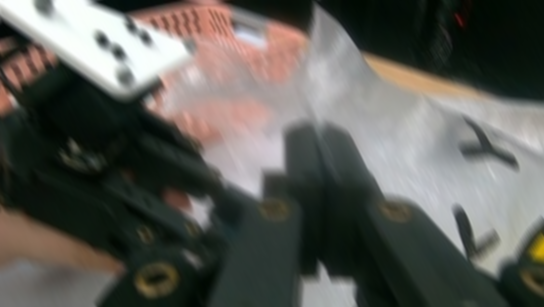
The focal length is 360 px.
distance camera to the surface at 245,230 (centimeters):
7
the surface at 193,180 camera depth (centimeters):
21
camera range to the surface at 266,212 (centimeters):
8
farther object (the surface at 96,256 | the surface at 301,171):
surface at 96,256
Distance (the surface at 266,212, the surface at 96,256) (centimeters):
12
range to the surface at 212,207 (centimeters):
20
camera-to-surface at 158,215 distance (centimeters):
16
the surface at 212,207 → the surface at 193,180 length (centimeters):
2
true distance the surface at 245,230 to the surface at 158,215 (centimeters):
11
